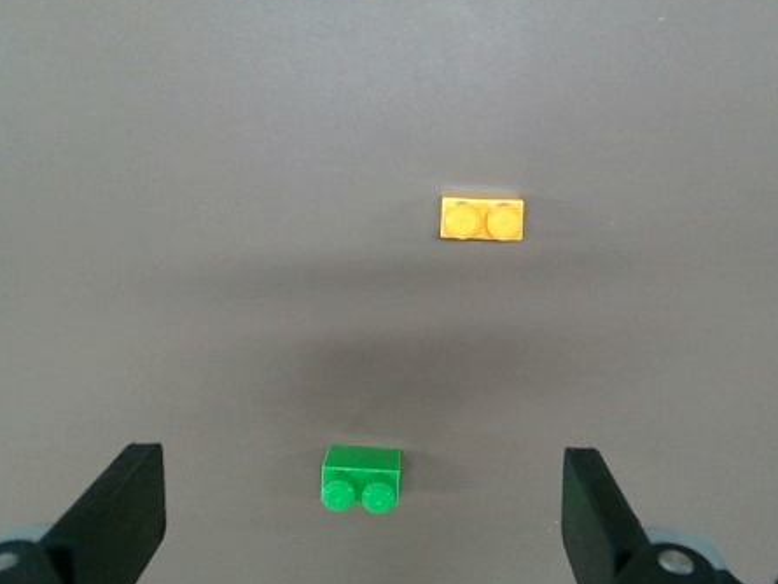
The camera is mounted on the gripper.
pixel of the yellow block:
(483, 219)
the green two-stud brick at pixel (364, 478) left/right of gripper:
left
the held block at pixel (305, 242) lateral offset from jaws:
not visible
